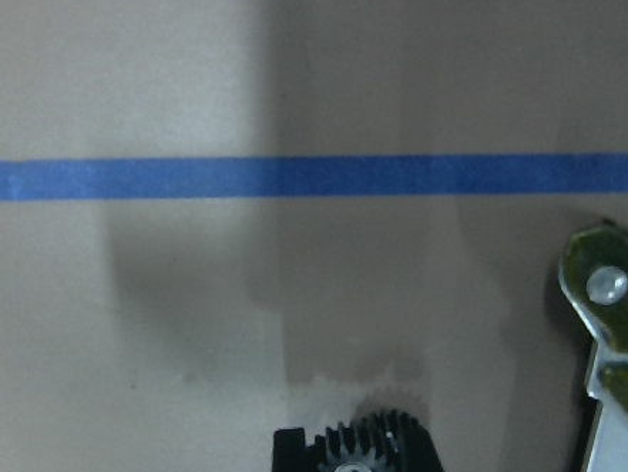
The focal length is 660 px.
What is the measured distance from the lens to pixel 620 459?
6.79 inches

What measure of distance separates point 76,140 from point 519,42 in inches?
4.12

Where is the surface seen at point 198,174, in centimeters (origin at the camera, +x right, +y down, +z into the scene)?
(-2.8, -1.5, 15.7)

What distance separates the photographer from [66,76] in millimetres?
149

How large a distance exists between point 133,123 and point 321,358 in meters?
0.076

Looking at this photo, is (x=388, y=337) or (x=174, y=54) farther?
(x=388, y=337)

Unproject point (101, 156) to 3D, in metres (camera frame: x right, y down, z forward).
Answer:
(-0.050, -0.019, 0.155)

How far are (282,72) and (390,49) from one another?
0.025 m

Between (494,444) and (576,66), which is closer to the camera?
(576,66)

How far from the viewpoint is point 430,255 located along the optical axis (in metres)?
0.166

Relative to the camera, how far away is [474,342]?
6.87 inches

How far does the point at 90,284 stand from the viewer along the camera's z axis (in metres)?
0.164

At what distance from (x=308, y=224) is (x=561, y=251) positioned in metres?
0.064

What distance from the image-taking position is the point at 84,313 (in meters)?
0.167

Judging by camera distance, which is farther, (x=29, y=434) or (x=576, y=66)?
(x=29, y=434)

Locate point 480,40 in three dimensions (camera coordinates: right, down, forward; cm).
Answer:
(3.8, -4.4, 15.1)

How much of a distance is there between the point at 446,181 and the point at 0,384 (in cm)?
12.6

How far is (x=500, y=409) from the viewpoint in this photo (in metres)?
0.181

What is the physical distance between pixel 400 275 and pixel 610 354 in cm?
5.3

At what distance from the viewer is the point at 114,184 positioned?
0.157 metres

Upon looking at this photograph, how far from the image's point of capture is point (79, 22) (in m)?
0.145
